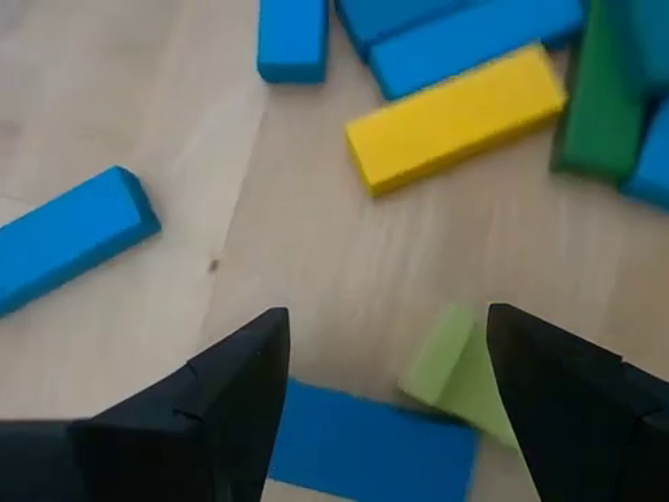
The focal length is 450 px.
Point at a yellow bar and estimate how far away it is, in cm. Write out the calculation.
Pixel: (489, 103)
Edge pixels: (357, 162), (556, 76)
Apparent size = √((556 − 357)² + (162 − 76)²) = 217 px
Physical size ≈ 7.5 cm
Distance from the camera = focal length × physical size ÷ apparent size = 450 × 7.5 ÷ 217 = 15.6 cm
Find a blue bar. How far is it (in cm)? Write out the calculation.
Pixel: (7, 269)
Edge pixels: (26, 215), (62, 282)
Apparent size = √((62 − 26)² + (282 − 215)²) = 76 px
Physical size ≈ 2.6 cm
Distance from the camera = focal length × physical size ÷ apparent size = 450 × 2.6 ÷ 76 = 15.4 cm
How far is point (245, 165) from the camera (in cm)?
17.1
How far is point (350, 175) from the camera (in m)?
0.169
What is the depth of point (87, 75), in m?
0.179
